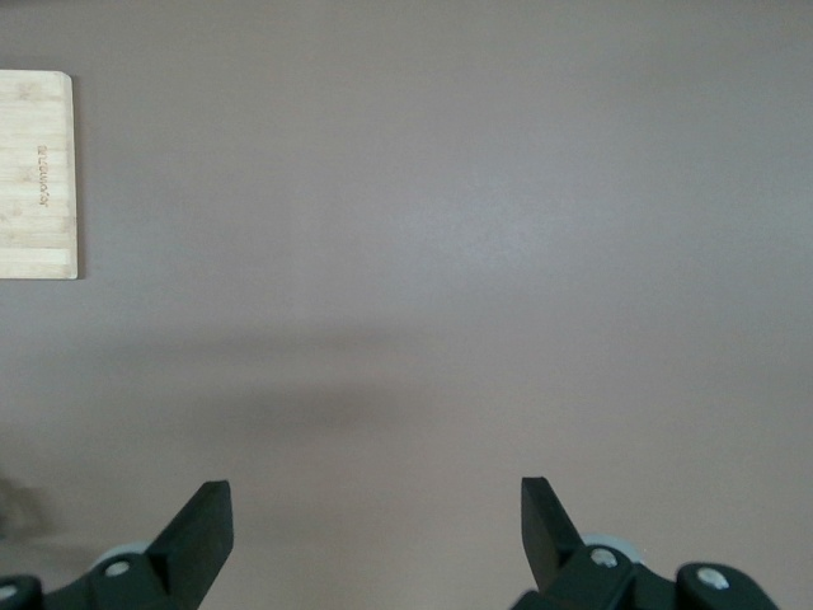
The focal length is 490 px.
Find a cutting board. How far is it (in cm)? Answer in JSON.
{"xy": [38, 172], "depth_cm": 56.7}
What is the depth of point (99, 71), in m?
0.573
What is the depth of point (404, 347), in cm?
59.6
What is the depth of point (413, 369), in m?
0.598
